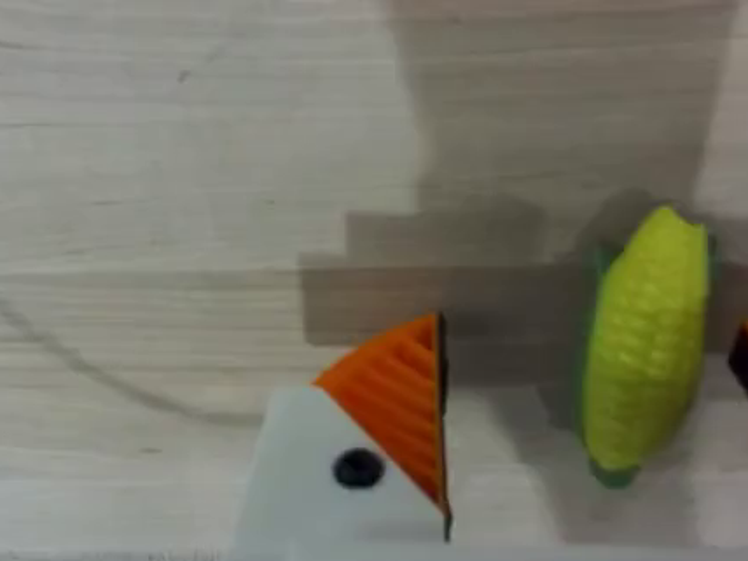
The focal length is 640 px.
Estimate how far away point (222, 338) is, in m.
0.214
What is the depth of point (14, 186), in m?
0.186
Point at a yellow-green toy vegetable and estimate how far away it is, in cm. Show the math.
Position in the image: (642, 360)
Edge pixels: (590, 335), (701, 359)
Size in the image = sqrt((701 - 590)^2 + (359 - 335)^2) = 114 px
True size: about 3.2 cm
Distance from the camera = focal length * true size / size in the image = 640 * 3.2 / 114 = 18.0 cm
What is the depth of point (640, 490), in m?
0.252
